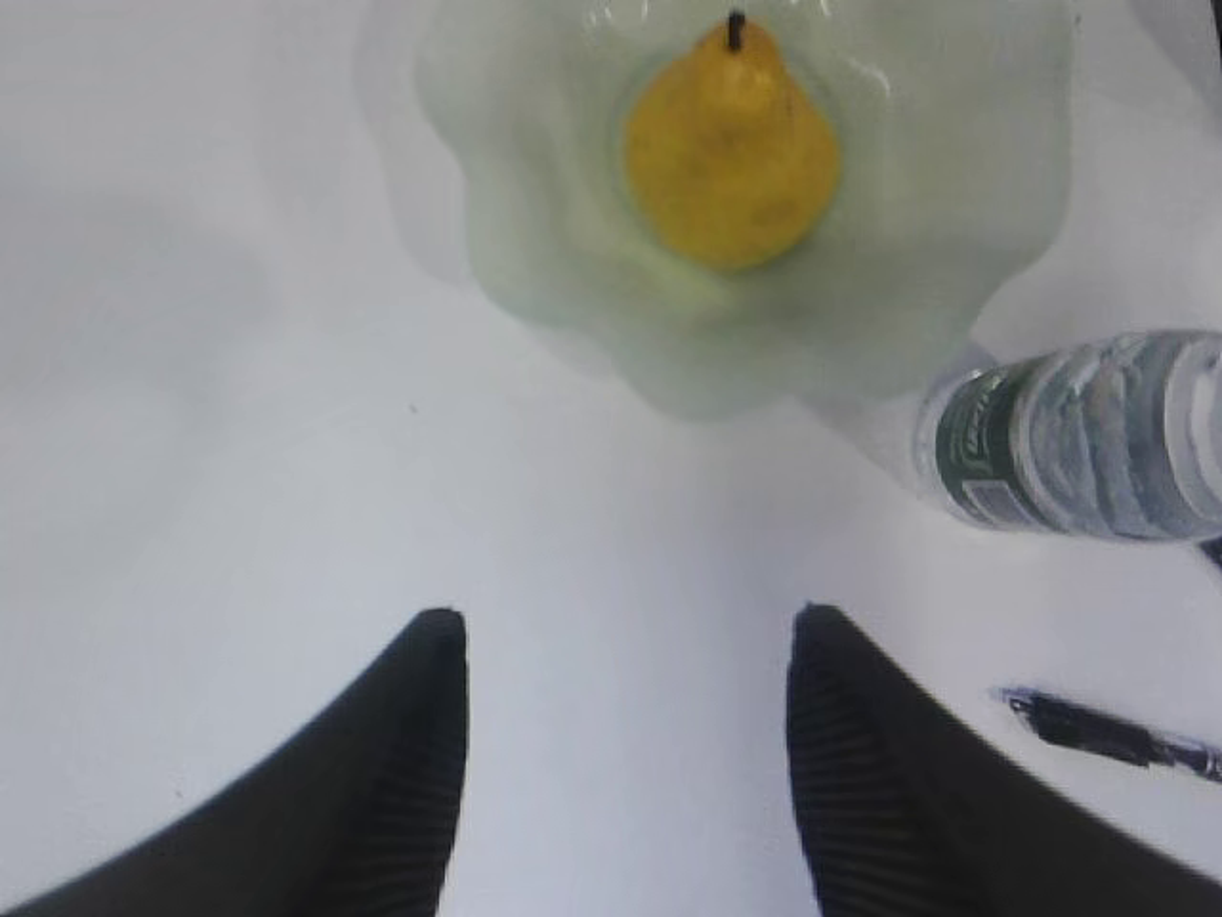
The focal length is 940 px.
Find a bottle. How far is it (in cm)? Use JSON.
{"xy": [1096, 438], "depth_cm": 24.0}
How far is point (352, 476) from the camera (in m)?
0.346
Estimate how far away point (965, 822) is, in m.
0.073
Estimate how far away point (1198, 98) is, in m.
0.378
